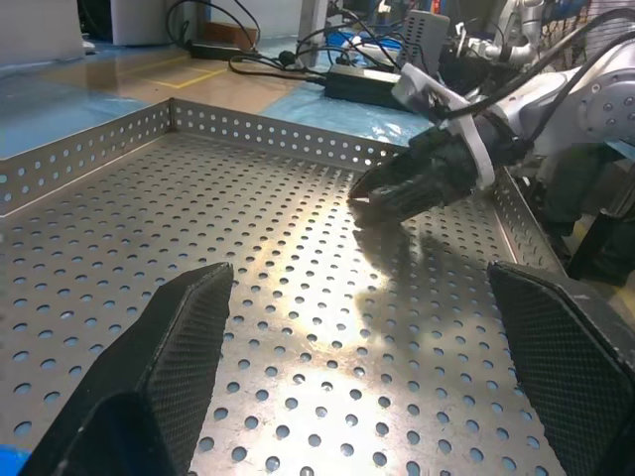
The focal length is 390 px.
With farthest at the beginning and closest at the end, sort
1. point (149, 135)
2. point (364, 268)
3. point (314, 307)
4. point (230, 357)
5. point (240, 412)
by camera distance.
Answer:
point (149, 135) → point (364, 268) → point (314, 307) → point (230, 357) → point (240, 412)

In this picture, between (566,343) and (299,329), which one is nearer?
(566,343)

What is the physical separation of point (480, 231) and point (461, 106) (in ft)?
0.403

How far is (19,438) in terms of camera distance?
0.152 metres

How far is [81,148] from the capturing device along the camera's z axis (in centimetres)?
33.7

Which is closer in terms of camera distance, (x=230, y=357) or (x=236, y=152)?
(x=230, y=357)

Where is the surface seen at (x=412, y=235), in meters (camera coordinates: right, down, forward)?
(0.081, -0.004, 0.337)

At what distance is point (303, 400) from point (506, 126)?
0.839 feet

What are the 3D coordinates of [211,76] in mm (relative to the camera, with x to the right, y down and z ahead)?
(-200, -306, 724)

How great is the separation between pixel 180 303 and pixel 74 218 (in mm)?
265

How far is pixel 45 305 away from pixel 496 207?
39.6 centimetres

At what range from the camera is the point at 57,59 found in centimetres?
65.4

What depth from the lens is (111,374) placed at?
0.061 m

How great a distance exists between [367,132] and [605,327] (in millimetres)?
527

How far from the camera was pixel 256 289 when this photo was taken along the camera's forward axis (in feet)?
0.829

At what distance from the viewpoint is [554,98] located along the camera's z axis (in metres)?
0.293

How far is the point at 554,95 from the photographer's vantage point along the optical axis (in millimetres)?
294

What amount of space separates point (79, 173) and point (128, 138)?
0.243 ft

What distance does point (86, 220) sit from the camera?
28.8 cm

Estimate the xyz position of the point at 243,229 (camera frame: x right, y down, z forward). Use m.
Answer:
(-0.060, -0.008, 0.309)

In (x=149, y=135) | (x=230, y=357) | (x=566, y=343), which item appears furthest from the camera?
(x=149, y=135)

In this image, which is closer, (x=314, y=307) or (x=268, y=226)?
(x=314, y=307)

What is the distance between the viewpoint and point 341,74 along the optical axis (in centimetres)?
72.0
